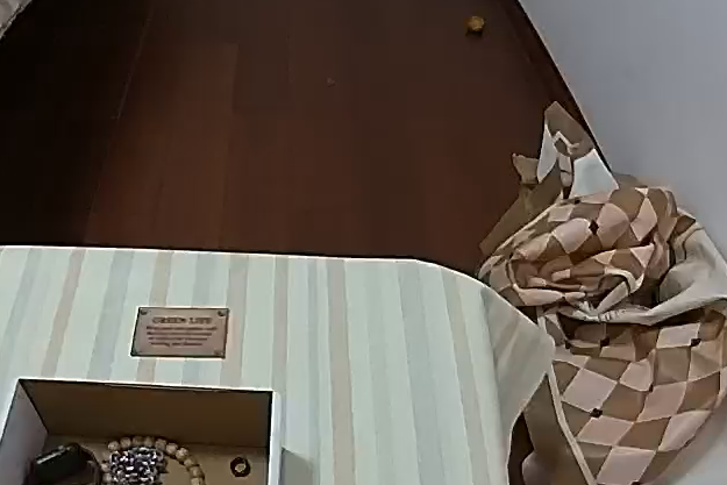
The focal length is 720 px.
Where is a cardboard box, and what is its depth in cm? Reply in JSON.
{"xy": [219, 425], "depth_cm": 47.9}
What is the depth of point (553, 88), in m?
1.557
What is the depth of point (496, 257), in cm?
97.3
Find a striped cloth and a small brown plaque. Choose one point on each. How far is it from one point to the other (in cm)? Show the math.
Striped cloth: at (400, 371), depth ≈ 55.0 cm
Small brown plaque: at (168, 329), depth ≈ 56.4 cm
Offset in the image plane ≈ 18.6 cm
Depth offset = 56.4 − 55.0 = 1.4 cm
Straight-line distance = √(offset in the image plane² + depth offset²) = √(18.6² + 1.4²) = 18.7 cm
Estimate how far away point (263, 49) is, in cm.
167.7
